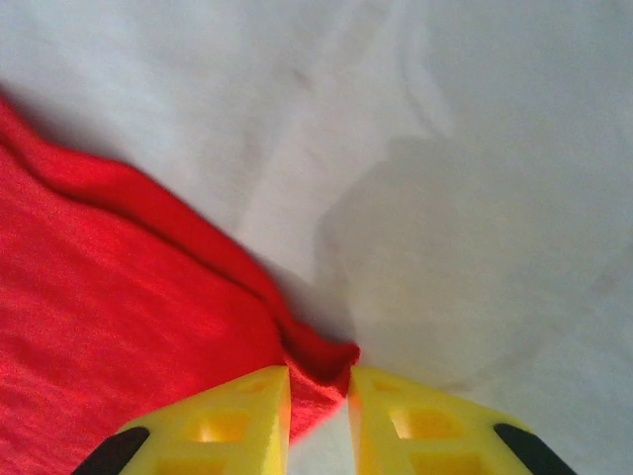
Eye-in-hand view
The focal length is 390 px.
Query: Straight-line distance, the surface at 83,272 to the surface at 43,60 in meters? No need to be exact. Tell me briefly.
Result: Best guess: 0.06 m.
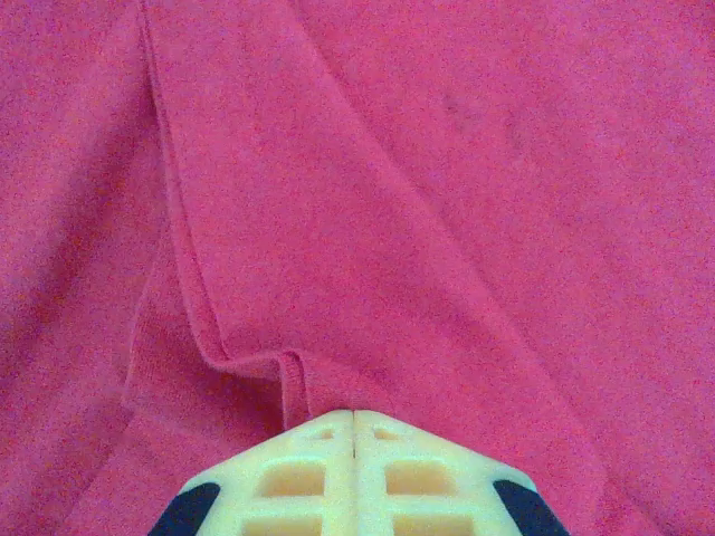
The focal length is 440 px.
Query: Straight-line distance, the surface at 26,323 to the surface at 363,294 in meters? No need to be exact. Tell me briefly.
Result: Best guess: 0.08 m.
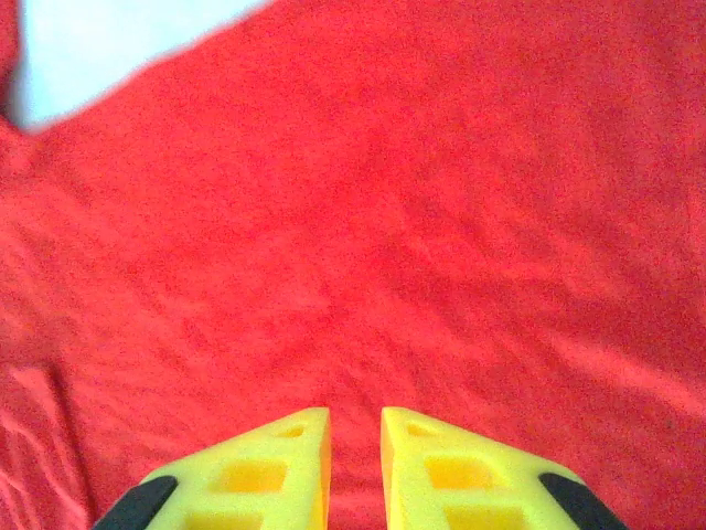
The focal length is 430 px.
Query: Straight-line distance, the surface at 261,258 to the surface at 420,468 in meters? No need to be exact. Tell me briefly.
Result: Best guess: 0.17 m.
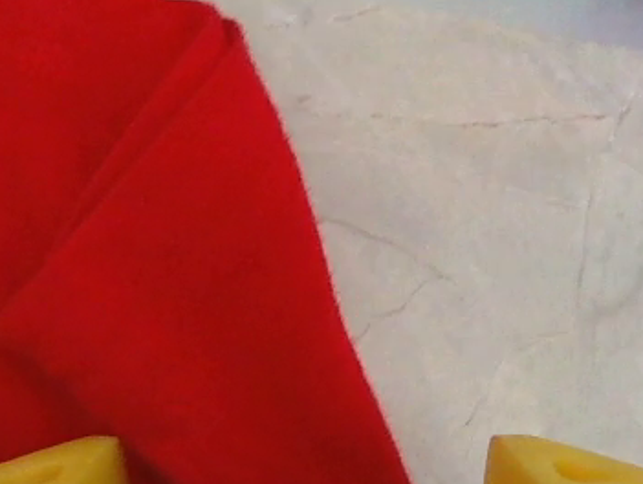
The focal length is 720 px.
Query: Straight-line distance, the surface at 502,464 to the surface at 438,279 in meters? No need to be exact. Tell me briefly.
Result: Best guess: 0.04 m.
